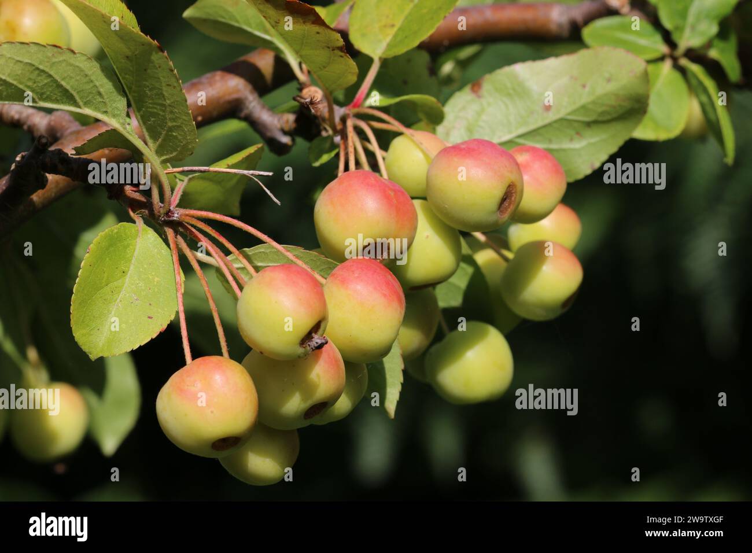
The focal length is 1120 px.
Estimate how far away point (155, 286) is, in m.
0.274
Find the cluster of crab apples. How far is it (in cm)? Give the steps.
Pixel: (385, 299)
Endpoints: (177, 444), (563, 173)
Size in the image = sqrt((563 - 177)**2 + (444 - 173)**2) = 472 px
True size ~ 11.9 cm
Depth = focal length * true size / size in the image = 1120 * 11.9 / 472 = 28.2 cm
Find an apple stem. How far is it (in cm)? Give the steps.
Pixel: (251, 232)
Endpoints: (180, 209), (325, 278)
Size in the image = sqrt((325 - 180)**2 + (278 - 209)**2) = 161 px
True size ~ 4.0 cm
Depth = focal length * true size / size in the image = 1120 * 4.0 / 161 = 27.8 cm
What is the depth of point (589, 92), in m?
0.339
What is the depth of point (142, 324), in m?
0.269
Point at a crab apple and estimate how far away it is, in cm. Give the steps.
Pixel: (363, 217)
Endpoints: (313, 215), (416, 218)
Size in the image = sqrt((416 - 313)**2 + (218 - 215)**2) = 103 px
True size ~ 2.6 cm
Depth = focal length * true size / size in the image = 1120 * 2.6 / 103 = 28.3 cm
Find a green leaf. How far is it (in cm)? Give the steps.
Pixel: (568, 111)
Endpoints: (444, 119), (647, 96)
Size in the image = sqrt((647 - 444)**2 + (119 - 96)**2) = 204 px
True size ~ 6.2 cm
Depth = focal length * true size / size in the image = 1120 * 6.2 / 204 = 34.0 cm
